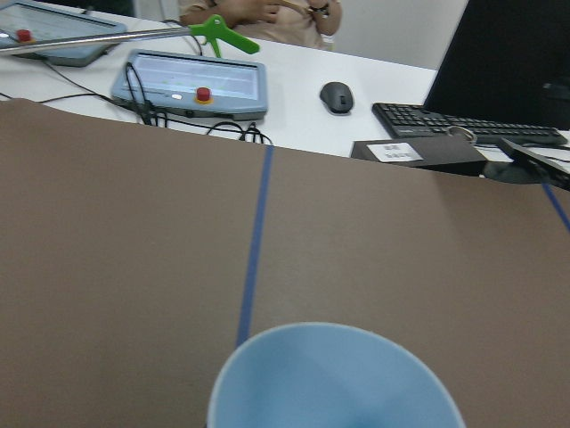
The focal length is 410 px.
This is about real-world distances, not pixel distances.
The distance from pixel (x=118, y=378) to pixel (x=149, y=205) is 202 millimetres.
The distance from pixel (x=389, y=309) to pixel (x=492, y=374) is 101 millimetres.
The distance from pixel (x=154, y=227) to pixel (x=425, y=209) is 324 millimetres.
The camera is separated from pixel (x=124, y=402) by 306 millimetres.
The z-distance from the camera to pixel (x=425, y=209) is 514 millimetres.
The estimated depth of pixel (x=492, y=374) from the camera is 357 millimetres.
